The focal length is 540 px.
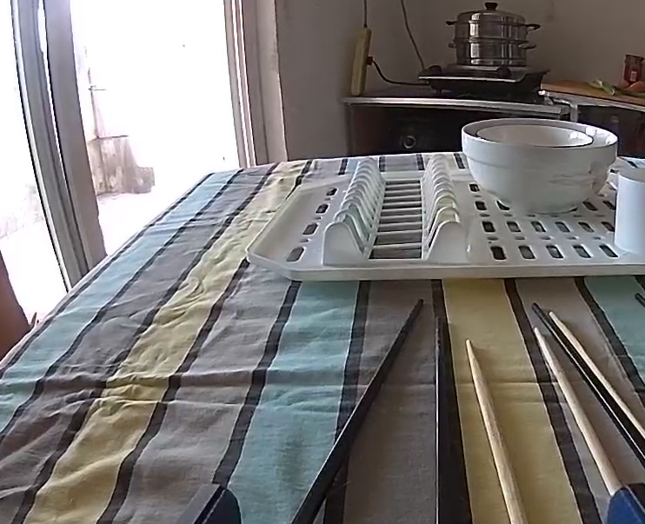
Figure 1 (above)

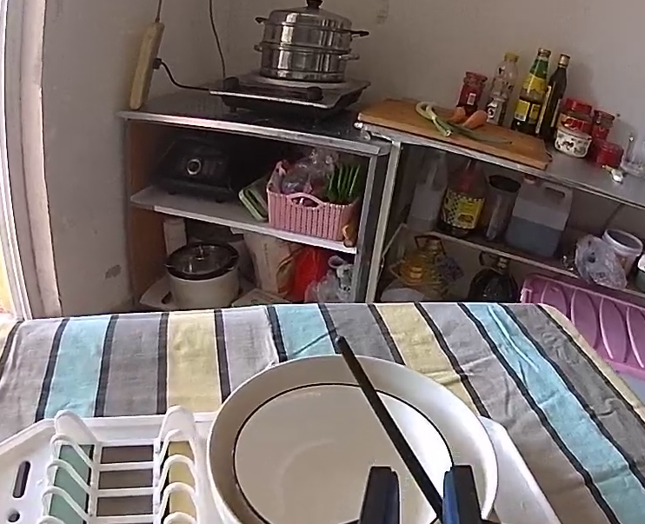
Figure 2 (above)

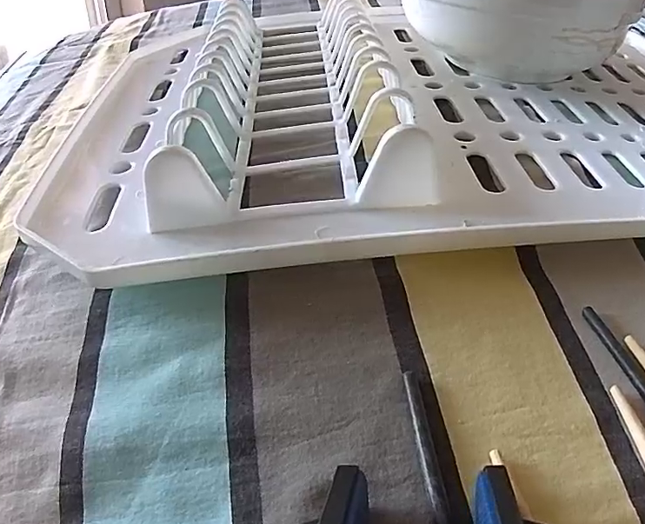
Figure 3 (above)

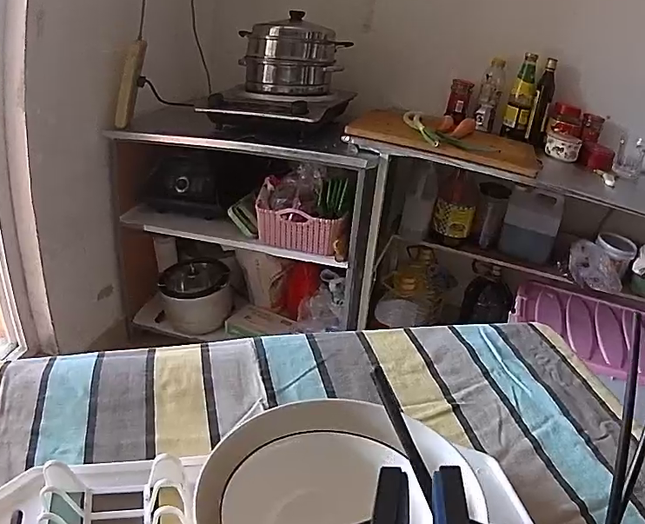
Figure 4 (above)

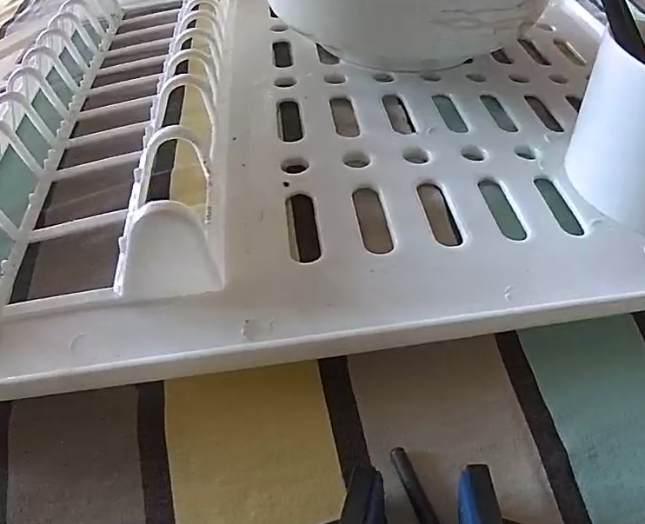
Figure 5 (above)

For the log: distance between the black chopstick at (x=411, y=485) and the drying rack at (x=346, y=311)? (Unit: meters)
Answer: Approx. 0.05 m
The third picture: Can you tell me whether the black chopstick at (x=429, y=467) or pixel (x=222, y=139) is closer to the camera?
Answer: The black chopstick at (x=429, y=467)
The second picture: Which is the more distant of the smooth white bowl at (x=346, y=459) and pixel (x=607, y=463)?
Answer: Pixel (x=607, y=463)
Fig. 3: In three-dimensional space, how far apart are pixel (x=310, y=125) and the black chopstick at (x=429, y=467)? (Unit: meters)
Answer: Approx. 0.18 m
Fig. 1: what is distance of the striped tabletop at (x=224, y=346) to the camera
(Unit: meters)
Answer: Approx. 0.33 m
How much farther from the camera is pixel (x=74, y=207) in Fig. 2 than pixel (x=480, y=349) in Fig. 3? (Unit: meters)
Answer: 1.14 m
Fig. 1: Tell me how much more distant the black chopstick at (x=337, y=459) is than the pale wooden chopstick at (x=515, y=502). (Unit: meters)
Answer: Approx. 0.04 m
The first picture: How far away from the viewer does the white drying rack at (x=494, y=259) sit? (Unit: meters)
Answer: Approx. 0.39 m
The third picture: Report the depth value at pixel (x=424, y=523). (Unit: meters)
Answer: Approx. 0.12 m
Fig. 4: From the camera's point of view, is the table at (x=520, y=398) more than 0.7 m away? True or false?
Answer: False
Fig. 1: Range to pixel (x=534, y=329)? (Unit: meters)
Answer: Approx. 0.30 m
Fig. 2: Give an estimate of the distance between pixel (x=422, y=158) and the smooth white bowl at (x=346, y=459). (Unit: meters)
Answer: Approx. 1.29 m
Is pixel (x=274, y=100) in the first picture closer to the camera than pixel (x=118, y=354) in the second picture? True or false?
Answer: False
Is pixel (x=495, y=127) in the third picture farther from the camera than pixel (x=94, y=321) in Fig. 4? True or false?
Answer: False
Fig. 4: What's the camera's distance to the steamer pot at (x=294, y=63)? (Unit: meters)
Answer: Approx. 1.31 m
